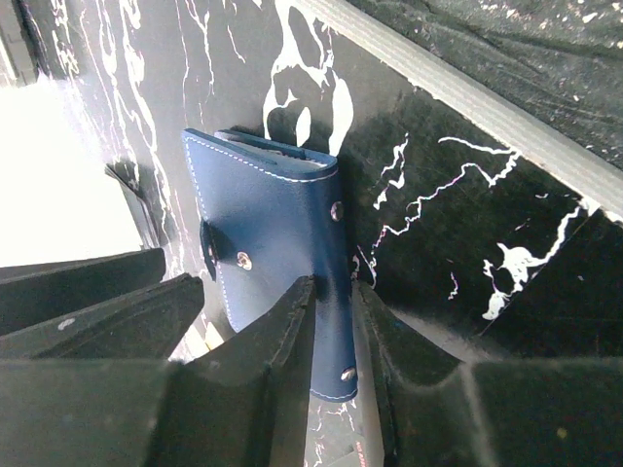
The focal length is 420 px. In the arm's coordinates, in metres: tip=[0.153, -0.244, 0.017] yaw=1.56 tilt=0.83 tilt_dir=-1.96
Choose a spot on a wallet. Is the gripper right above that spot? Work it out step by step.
Wallet: at (269, 190)
Spot straight below the gripper: (333, 287)
Offset right in the picture ≈ -0.020 m
Offset up in the picture ≈ 0.034 m
Picture right, in the arm's axes = (cos(yaw), sin(yaw)) = (cos(1.56), sin(1.56)) = (0.011, 1.000)
Picture up, in the arm's axes = (-sin(yaw), cos(yaw)) = (-1.000, 0.011)
Move = offset right * picture right + offset up * picture up = -0.020 * (0.011, 1.000) + 0.034 * (-1.000, 0.011) = (-0.034, -0.020) m
Goal = tip + move = (0.153, -0.244) + (-0.034, -0.020) = (0.119, -0.264) m
Length of the move = sqrt((-0.034)^2 + (-0.020)^2) = 0.039 m
Lined up (within 0.02 m)? 0.039 >= 0.02, so no
